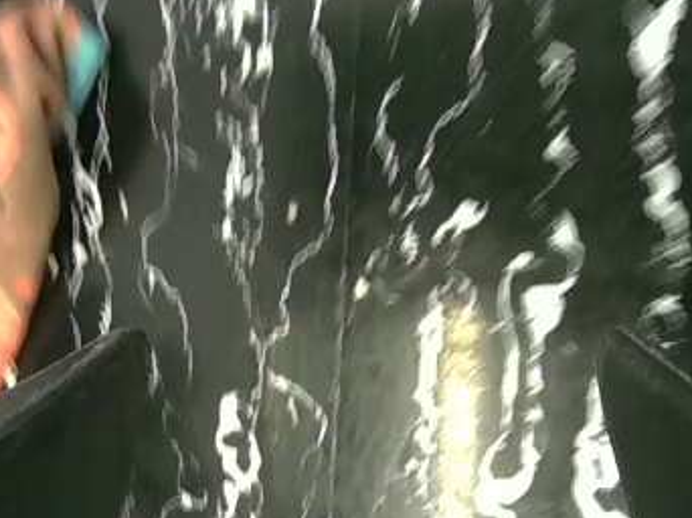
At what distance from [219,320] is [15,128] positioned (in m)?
0.135

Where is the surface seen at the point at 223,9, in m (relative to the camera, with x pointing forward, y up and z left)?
(0.380, 0.120, 0.058)

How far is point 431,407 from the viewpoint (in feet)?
1.067

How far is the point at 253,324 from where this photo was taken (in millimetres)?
369

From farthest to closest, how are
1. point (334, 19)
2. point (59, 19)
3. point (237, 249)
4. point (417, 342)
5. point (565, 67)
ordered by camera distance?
point (59, 19)
point (237, 249)
point (334, 19)
point (417, 342)
point (565, 67)

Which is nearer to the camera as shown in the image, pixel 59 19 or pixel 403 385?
pixel 403 385

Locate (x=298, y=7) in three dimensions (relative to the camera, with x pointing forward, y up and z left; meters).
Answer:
(0.359, 0.115, 0.021)

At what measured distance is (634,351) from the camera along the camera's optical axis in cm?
13.1

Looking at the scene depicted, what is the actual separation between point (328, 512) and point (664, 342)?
0.161m

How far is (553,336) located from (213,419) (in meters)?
0.169

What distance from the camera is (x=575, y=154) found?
0.976 ft

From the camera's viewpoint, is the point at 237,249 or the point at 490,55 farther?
the point at 237,249

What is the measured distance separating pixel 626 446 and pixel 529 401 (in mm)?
176

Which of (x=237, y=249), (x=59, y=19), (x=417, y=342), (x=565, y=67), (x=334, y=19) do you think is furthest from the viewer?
(x=59, y=19)

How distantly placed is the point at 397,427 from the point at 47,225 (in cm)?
21.1

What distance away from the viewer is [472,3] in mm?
319

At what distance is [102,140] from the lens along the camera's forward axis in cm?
41.7

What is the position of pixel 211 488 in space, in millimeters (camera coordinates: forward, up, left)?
(380, -109, 63)

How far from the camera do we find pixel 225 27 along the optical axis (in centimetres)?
37.9

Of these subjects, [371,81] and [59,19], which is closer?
[371,81]

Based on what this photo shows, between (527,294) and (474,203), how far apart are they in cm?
4.2

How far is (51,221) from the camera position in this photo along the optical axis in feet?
1.360

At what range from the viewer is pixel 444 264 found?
323 mm
